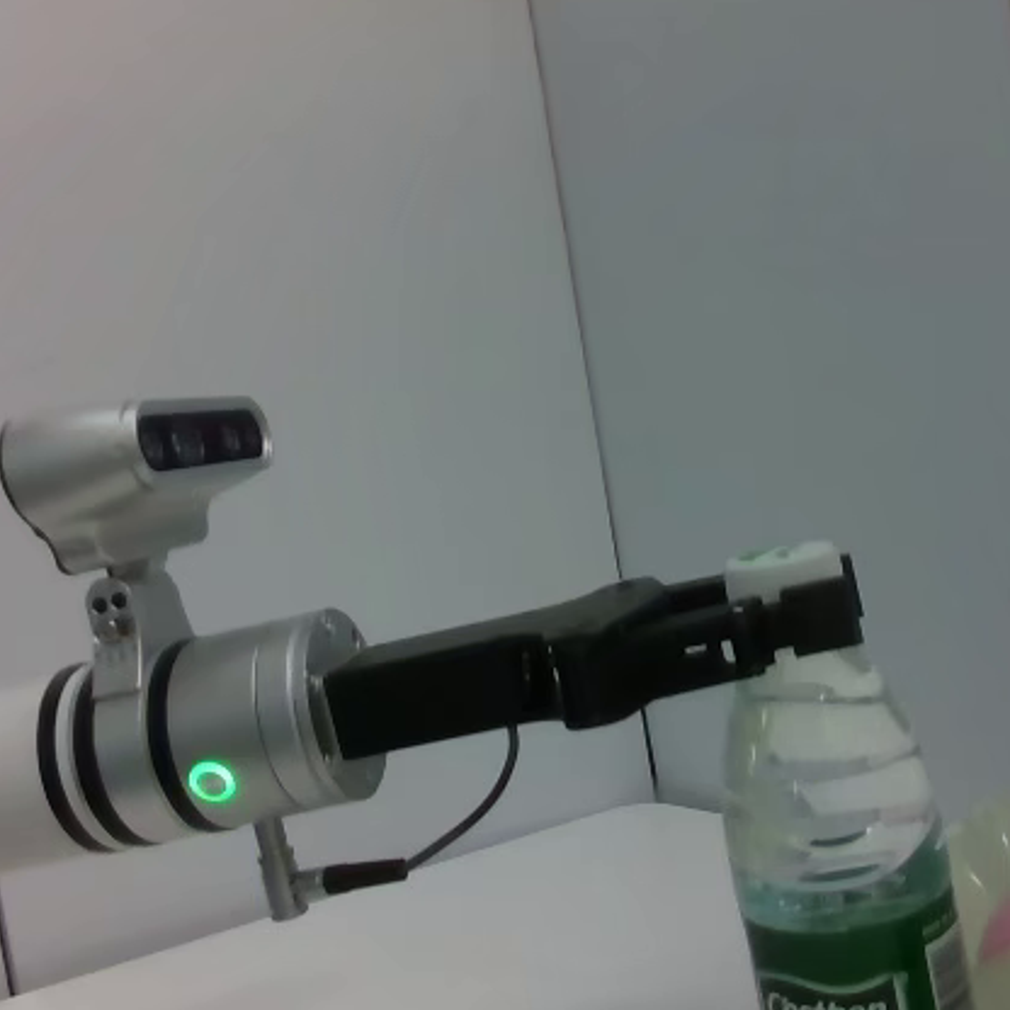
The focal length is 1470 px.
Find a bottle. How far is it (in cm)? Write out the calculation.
Pixel: (833, 833)
Edges: (739, 896), (947, 859)
Size in pixels = √((947 - 739)² + (896 - 859)²) = 211 px
Physical size ≈ 5.6 cm
Depth = focal length · physical size / size in pixels = 1470 · 5.6 / 211 = 39.0 cm
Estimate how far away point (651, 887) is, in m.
0.762
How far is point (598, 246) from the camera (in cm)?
92.8
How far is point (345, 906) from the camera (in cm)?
82.8
